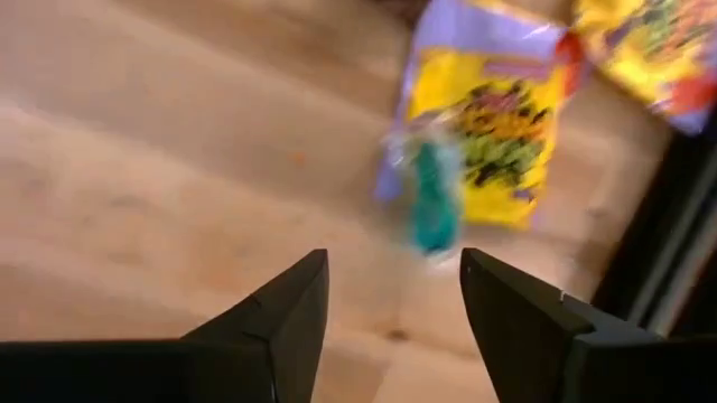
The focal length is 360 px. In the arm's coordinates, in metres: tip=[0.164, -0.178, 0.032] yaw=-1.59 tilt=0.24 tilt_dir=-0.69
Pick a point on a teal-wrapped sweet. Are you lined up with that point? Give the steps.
Teal-wrapped sweet: pixel (431, 213)
Where the gripper would land: (375, 227)
Offset right in the picture ≈ 0.022 m
Offset up in the picture ≈ 0.007 m
Picture right, in the arm's axes = (cos(yaw), sin(yaw)) = (cos(-1.59), sin(-1.59)) = (-0.019, -1.000)
Picture up, in the arm's axes = (-sin(yaw), cos(yaw)) = (1.000, -0.019)
Move = offset right × picture right + offset up × picture up = 0.022 × (-0.019, -1.000) + 0.007 × (1.000, -0.019) = (0.007, -0.022) m
Target = tip + move = (0.164, -0.178) + (0.007, -0.022) = (0.171, -0.200) m
Length of the move = √(0.007² + (-0.022)²) = 0.023 m
Lined up (within 0.02 m)? 0.023 ≥ 0.02, so no
